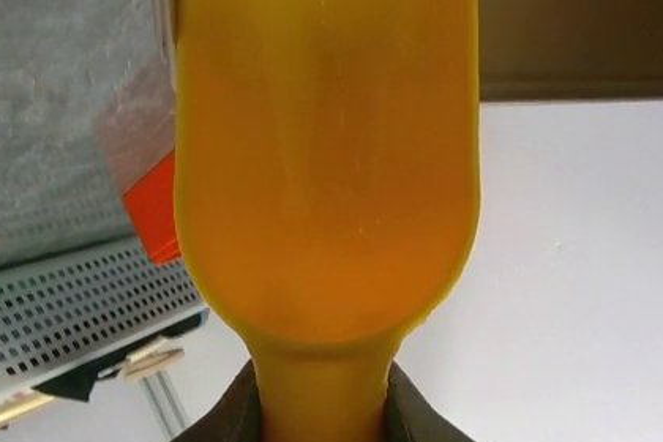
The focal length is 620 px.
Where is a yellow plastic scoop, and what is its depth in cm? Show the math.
Position in the image: (327, 193)
Endpoints: (193, 276), (456, 276)
Size in pixels = 456 - 193 = 263 px
Physical size ~ 4.6 cm
Depth = focal length * physical size / size in pixels = 620 * 4.6 / 263 = 10.8 cm
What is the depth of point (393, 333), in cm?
10.8
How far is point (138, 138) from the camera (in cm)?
36.4
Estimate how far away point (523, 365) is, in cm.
65.1
